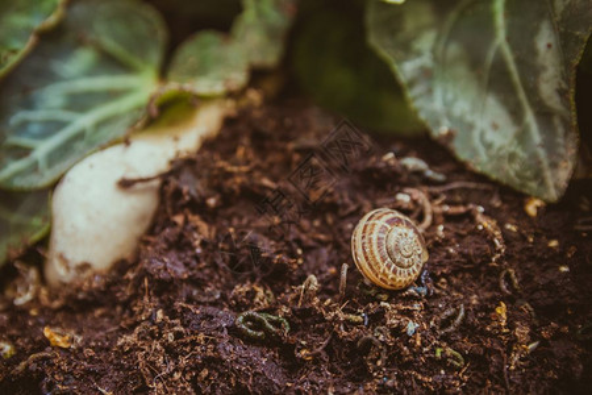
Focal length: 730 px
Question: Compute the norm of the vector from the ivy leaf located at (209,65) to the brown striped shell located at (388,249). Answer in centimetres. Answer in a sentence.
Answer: The brown striped shell located at (388,249) lies at a distance from the ivy leaf located at (209,65) of about 9.1 centimeters.

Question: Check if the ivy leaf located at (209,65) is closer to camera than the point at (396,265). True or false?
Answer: false

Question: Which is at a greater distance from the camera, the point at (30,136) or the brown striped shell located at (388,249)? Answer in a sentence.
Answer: Of the point at (30,136) and the brown striped shell located at (388,249), the one sitting further away is the point at (30,136).

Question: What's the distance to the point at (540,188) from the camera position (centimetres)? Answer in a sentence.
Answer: The depth of the point at (540,188) is 19.6 centimeters.

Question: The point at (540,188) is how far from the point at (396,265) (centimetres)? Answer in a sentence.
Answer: In the real scene, the point at (396,265) and the point at (540,188) are separated by 4.7 centimeters, point to point.

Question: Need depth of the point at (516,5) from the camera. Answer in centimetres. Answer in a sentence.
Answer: The point at (516,5) sits 20.6 centimeters from the camera.

